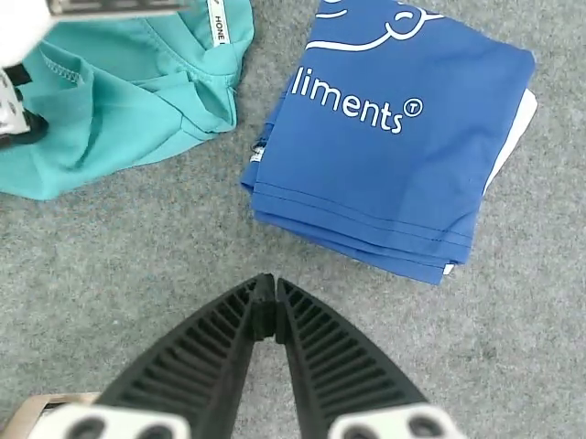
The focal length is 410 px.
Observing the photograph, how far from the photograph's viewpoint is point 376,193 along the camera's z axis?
0.26 meters

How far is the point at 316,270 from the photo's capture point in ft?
0.97

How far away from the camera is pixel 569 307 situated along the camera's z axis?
35.7 cm

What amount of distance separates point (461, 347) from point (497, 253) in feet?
0.26

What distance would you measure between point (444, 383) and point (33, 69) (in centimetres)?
35.0

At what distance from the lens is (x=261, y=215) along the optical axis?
244 mm

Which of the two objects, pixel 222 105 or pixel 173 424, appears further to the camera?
pixel 222 105

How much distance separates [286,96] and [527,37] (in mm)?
232

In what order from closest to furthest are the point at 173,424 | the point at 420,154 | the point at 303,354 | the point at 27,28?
the point at 173,424 → the point at 303,354 → the point at 27,28 → the point at 420,154

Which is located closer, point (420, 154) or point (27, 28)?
point (27, 28)

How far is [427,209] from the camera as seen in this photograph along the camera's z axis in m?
0.26

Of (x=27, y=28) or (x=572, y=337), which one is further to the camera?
(x=572, y=337)

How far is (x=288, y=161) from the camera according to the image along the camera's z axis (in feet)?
0.81

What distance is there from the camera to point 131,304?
10.27 inches

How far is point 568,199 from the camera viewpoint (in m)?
0.36

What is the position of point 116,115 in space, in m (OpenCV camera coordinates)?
(-0.105, -0.059, 0.234)

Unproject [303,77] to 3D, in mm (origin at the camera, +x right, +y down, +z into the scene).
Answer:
(1, -88, 253)

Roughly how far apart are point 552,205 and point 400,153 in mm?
174

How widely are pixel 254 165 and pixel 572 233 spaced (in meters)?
0.29

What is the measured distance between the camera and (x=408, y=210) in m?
0.26

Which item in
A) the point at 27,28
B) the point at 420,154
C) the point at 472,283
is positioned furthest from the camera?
the point at 472,283

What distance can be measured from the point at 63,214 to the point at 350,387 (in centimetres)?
22.9

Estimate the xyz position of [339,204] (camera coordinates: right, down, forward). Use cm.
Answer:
(2.3, -1.0, 25.2)
